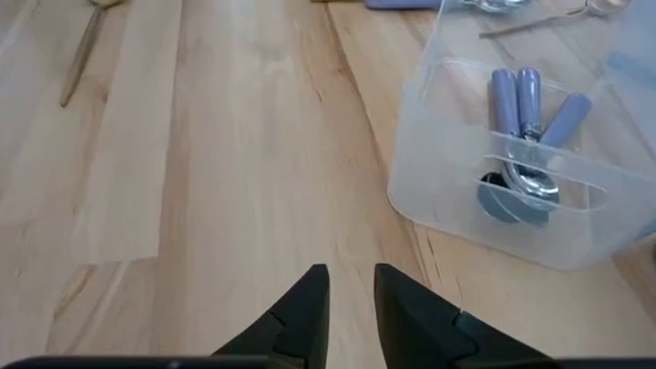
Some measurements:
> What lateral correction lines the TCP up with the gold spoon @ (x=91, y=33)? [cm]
Left 20.7cm.
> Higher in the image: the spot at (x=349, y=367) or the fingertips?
The fingertips.
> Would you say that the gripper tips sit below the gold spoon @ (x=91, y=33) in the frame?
Yes.
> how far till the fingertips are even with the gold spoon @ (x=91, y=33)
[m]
0.257m.
